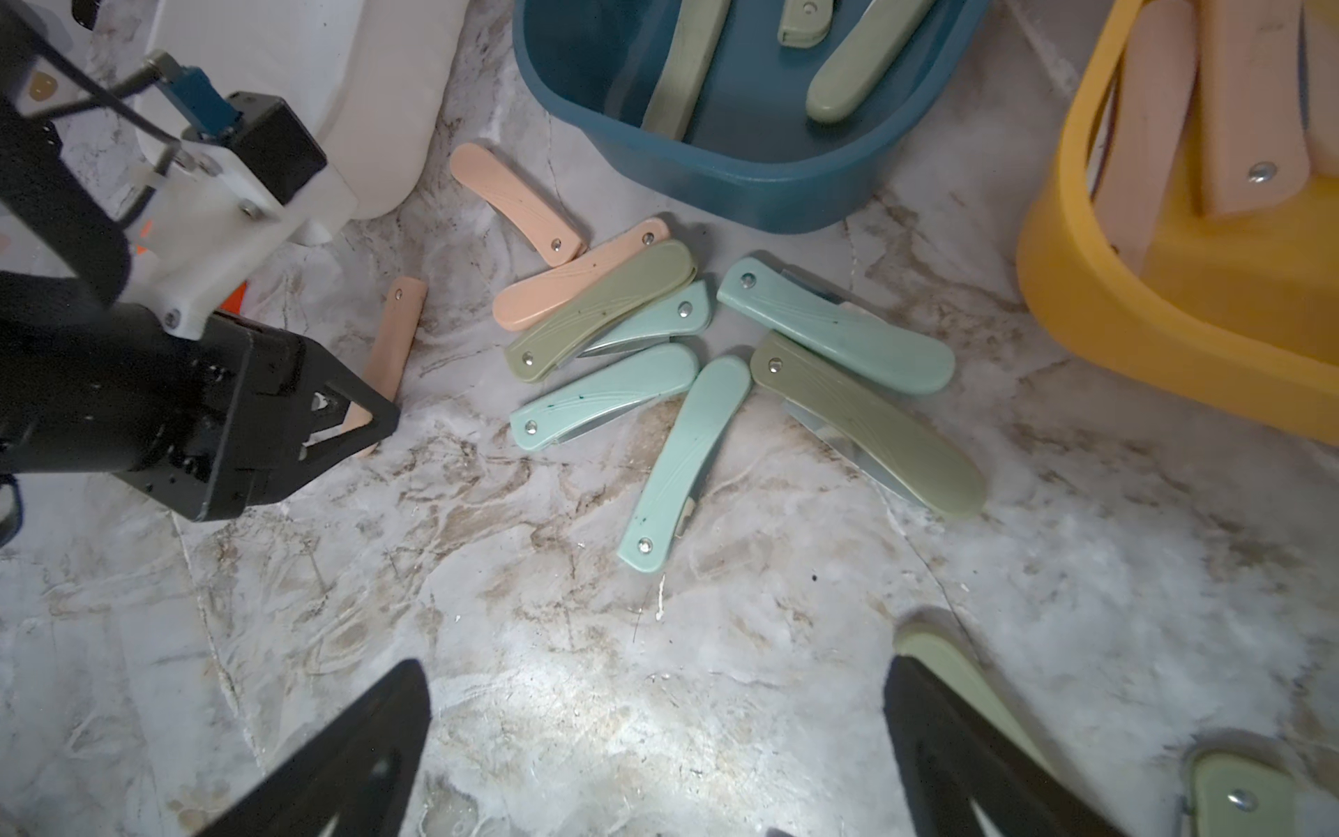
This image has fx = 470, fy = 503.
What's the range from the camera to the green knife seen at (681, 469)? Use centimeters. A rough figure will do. 20 cm.
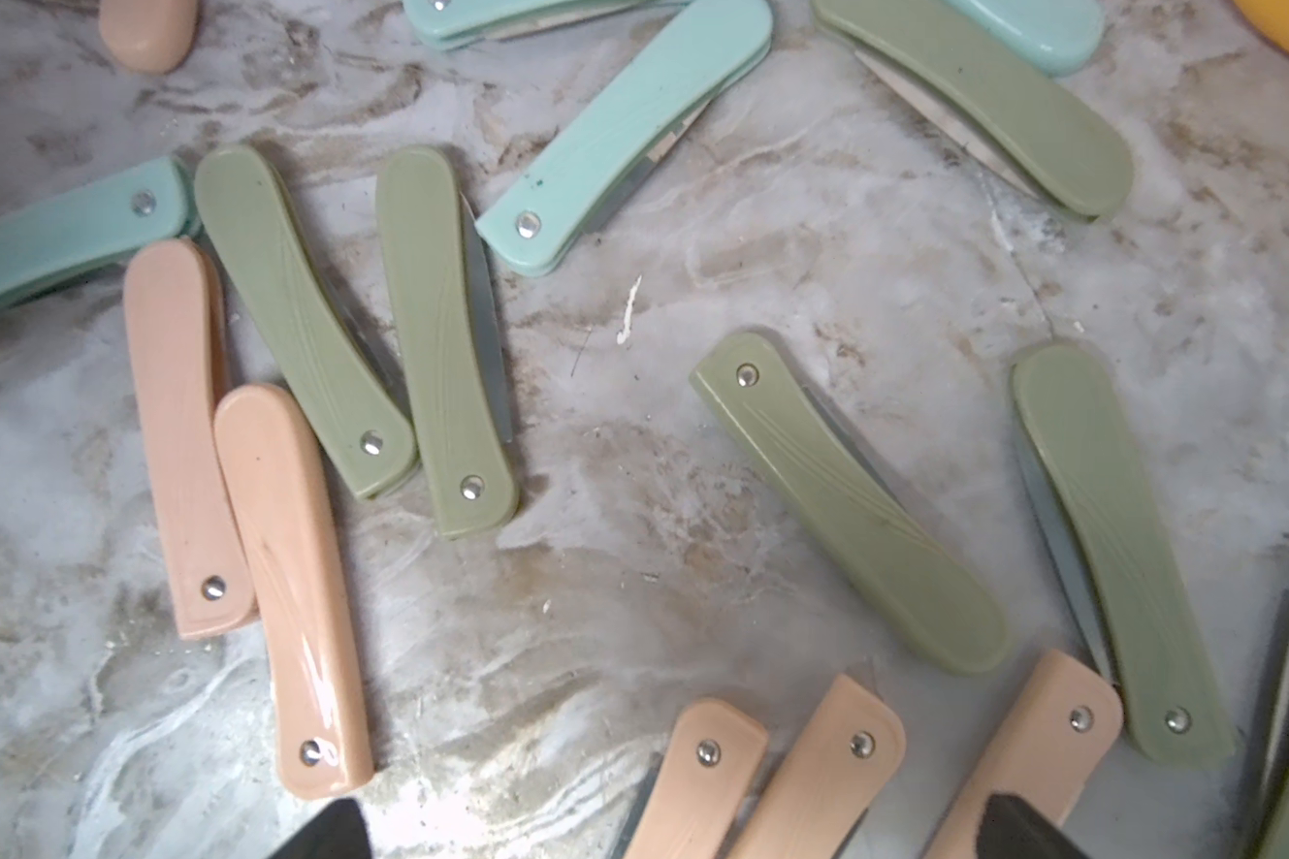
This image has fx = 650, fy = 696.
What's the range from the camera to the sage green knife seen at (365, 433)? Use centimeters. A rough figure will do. 17 cm.
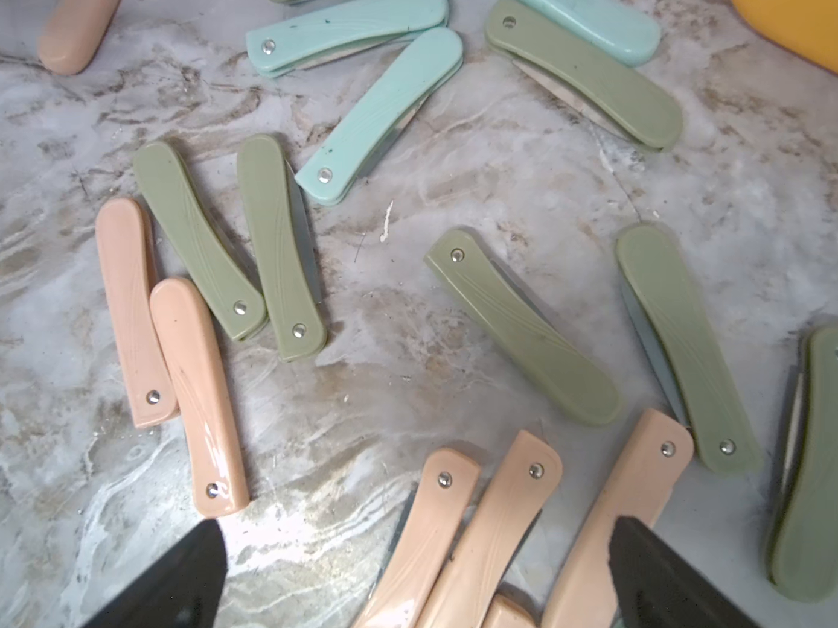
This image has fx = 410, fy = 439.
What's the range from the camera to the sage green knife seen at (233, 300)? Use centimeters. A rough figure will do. 18 cm.
